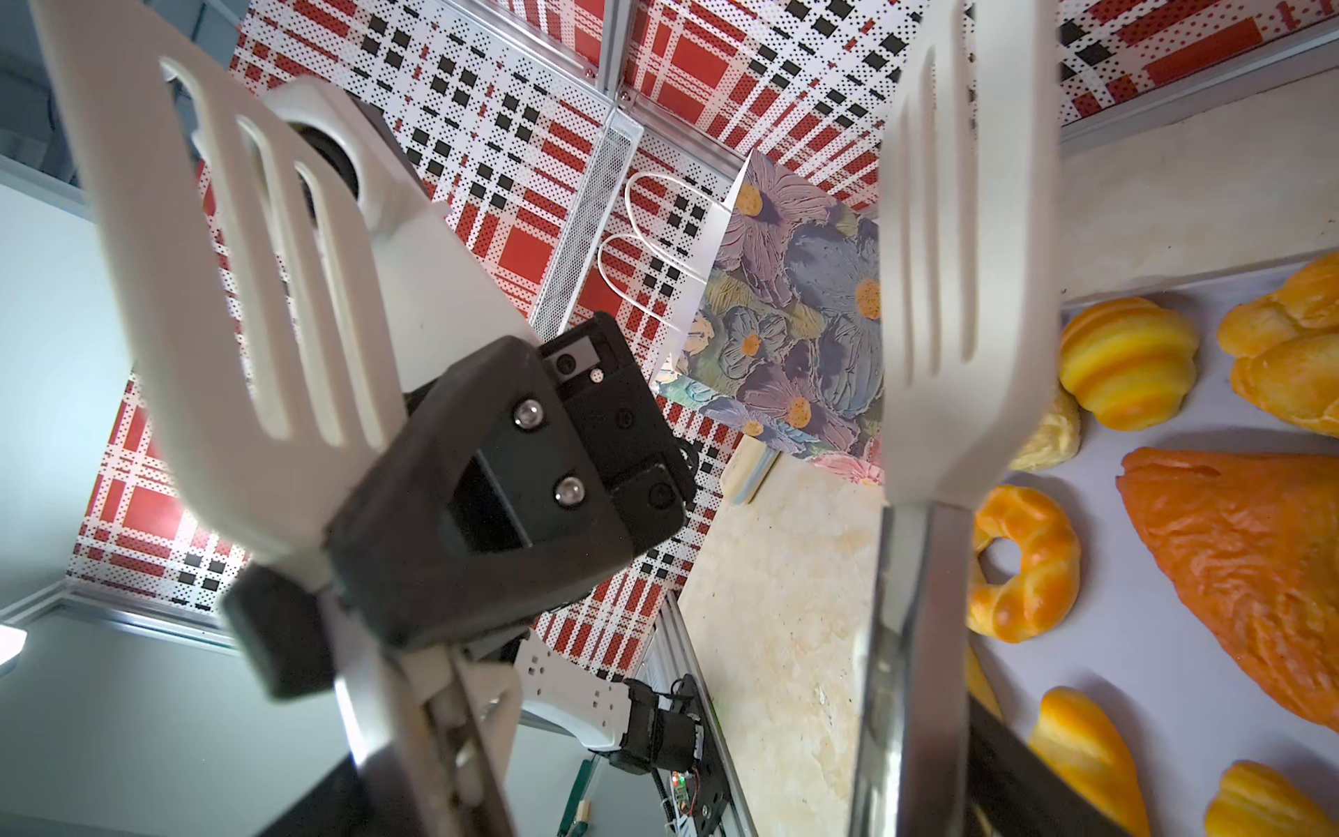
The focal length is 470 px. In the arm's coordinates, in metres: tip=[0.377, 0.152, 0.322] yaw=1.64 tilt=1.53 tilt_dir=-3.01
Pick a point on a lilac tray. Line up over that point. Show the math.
Lilac tray: pixel (1160, 653)
Going straight down, the gripper lands at: (673, 676)
Offset right in the image: about 0.003 m
Offset up in the image: about 0.098 m
Image right, in the arm's axes = (cos(yaw), sin(yaw)) = (cos(1.64), sin(1.64)) = (-0.069, 0.998)
Image up, in the arm's axes = (-sin(yaw), cos(yaw)) = (-0.998, -0.069)
Move = offset right * image right + offset up * image up = 0.003 * (-0.069, 0.998) + 0.098 * (-0.998, -0.069) = (-0.098, -0.004) m
New position = tip + move = (0.377, 0.152) + (-0.098, -0.004) = (0.279, 0.148) m
Distance to move = sqrt((-0.098)^2 + (-0.004)^2) = 0.098 m
Lined up before moving (within 0.02 m)? 0.098 >= 0.02, so no
